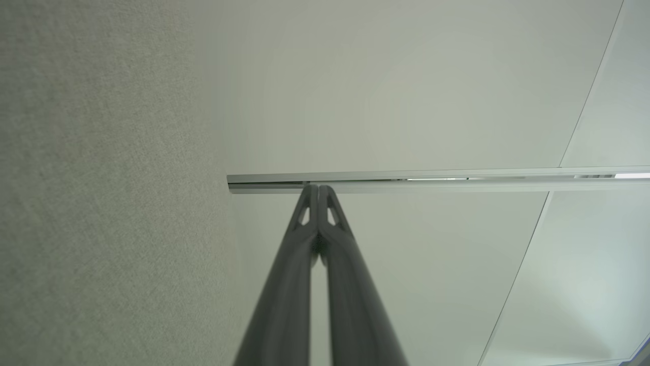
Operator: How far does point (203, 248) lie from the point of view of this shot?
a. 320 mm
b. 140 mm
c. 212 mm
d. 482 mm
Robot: a. 320 mm
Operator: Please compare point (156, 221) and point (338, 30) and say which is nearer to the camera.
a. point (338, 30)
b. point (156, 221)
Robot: b. point (156, 221)
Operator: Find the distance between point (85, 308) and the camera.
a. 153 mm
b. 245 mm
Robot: a. 153 mm
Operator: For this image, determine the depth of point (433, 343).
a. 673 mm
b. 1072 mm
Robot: b. 1072 mm
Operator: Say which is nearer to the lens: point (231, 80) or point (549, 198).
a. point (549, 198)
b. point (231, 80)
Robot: b. point (231, 80)
